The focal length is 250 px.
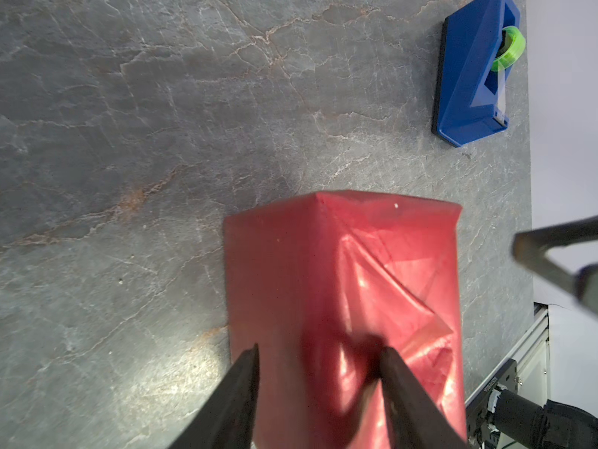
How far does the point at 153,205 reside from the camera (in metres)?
0.17

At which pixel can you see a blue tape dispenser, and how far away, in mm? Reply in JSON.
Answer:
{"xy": [470, 78], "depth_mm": 284}

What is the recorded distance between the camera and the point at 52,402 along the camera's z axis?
5.90 inches

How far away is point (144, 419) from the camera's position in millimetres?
172

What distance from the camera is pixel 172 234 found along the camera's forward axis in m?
0.18

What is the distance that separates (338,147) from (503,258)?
1.342ft

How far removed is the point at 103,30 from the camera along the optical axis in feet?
0.51

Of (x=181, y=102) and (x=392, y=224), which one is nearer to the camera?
(x=392, y=224)

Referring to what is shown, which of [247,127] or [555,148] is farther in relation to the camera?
[555,148]

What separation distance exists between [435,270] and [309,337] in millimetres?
63

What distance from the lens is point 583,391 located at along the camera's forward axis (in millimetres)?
564

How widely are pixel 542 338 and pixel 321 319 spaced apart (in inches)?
30.33

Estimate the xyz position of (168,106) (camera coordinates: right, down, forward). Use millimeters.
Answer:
(-86, -73, 172)

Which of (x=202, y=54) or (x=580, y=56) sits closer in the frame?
(x=202, y=54)

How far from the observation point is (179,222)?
178mm

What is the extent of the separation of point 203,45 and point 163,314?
0.17m

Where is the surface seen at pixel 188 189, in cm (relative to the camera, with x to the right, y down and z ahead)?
(-7.6, -2.3, 17.9)

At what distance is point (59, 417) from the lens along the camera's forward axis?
152 mm
